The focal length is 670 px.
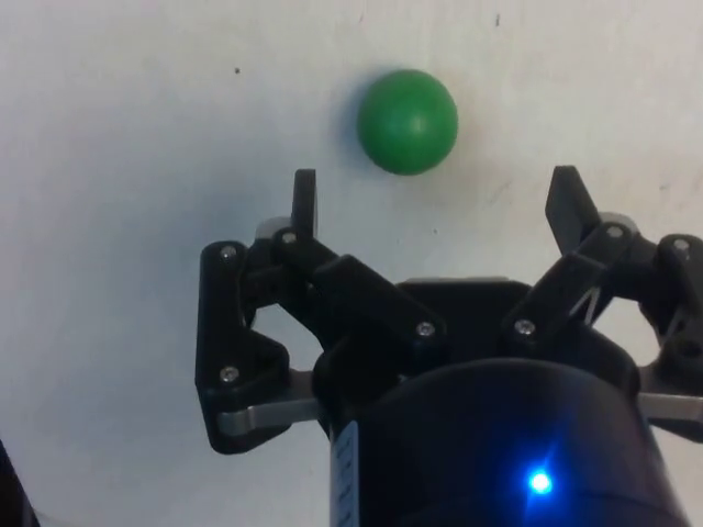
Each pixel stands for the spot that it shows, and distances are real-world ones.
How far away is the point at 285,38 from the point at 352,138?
54 mm

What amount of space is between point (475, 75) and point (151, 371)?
0.253 meters

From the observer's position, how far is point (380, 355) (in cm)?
14.2

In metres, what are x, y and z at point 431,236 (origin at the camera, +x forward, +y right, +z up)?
(0.350, 0.041, 0.020)

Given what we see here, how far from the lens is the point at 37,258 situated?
0.354 metres

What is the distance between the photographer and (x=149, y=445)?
1.462ft

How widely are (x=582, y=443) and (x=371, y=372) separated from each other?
0.046 metres

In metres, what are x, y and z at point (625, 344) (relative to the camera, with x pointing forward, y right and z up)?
(0.398, 0.161, -0.041)

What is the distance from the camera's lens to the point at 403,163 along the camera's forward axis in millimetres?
282

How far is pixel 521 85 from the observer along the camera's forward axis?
30.2cm

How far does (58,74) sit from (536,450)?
27.2 centimetres

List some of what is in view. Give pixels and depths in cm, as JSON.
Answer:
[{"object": "green ball", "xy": [409, 122], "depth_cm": 27.0}]

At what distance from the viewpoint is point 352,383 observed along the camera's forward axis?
137 millimetres

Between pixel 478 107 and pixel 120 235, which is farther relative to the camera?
pixel 120 235

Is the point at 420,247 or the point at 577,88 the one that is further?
the point at 420,247

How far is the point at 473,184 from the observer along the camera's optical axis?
33.2cm

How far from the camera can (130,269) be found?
35.9 cm

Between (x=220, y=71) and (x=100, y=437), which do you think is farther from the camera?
(x=100, y=437)
